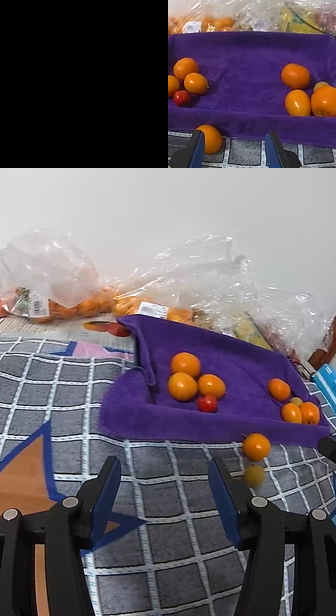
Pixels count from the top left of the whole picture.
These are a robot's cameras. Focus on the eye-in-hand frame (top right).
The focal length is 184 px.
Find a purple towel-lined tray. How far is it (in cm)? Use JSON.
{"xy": [249, 124], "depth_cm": 19.9}
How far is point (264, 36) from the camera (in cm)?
33.8
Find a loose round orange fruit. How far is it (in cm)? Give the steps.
Location: (210, 139)
Endpoints: (206, 124), (216, 152)
Size in the image = sqrt((216 - 206)**2 + (152 - 124)**2) = 30 px
True size ~ 3.4 cm
Depth = focal length * true size / size in the image = 184 * 3.4 / 30 = 20.9 cm
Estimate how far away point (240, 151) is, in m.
0.20
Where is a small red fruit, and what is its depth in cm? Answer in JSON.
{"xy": [181, 98], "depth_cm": 24.5}
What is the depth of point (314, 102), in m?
0.20
